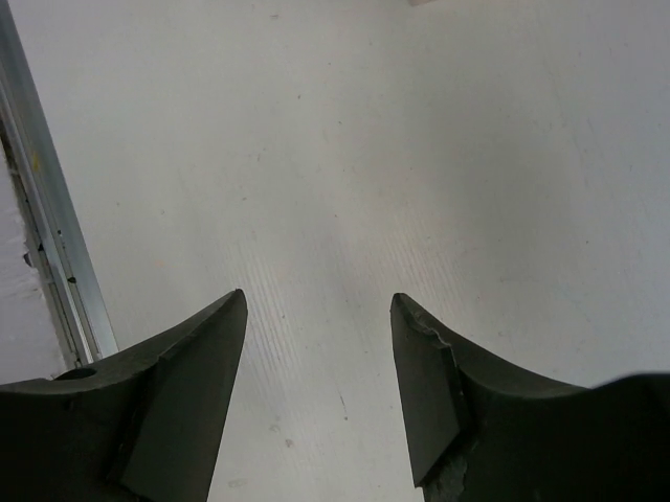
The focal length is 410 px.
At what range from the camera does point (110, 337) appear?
1.060ft

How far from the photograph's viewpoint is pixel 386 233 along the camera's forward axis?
1.013 ft

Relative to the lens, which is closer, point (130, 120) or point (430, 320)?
point (430, 320)

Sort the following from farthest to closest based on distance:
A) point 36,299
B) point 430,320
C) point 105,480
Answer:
point 36,299
point 430,320
point 105,480

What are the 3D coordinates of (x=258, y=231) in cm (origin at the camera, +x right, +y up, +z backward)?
(-5.9, 2.0, -31.5)

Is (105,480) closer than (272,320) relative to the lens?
Yes

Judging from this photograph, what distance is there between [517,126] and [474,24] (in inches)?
3.31

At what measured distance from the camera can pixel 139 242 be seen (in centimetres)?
32.2

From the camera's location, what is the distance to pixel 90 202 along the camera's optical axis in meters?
0.325

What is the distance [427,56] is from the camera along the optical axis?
30.9 centimetres

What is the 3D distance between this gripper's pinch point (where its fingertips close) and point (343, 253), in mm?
163

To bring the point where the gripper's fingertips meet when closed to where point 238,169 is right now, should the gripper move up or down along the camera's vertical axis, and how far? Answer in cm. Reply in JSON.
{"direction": "up", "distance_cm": 8.4}

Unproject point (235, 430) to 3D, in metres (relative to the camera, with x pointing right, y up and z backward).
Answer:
(-0.077, -0.133, -0.314)

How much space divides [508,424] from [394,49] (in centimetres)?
31.6

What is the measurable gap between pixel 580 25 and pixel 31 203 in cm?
45.4

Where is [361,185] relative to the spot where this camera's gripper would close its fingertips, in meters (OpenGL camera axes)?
(0.026, 0.071, -0.161)

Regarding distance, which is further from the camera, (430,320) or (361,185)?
(361,185)

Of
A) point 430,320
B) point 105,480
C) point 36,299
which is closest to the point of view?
point 105,480

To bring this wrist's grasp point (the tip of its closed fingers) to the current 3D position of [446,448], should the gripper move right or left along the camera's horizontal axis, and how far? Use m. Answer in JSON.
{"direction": "right", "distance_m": 0.028}

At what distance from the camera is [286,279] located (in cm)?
31.3

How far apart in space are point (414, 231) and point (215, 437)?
0.740 feet

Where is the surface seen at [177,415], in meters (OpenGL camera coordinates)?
(-0.034, -0.034, -0.087)

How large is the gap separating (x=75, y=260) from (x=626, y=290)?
42.6 cm

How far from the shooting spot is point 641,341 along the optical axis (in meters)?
0.295

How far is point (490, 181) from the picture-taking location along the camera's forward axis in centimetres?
30.4

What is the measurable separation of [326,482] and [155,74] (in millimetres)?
345

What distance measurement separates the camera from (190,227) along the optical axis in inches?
12.56
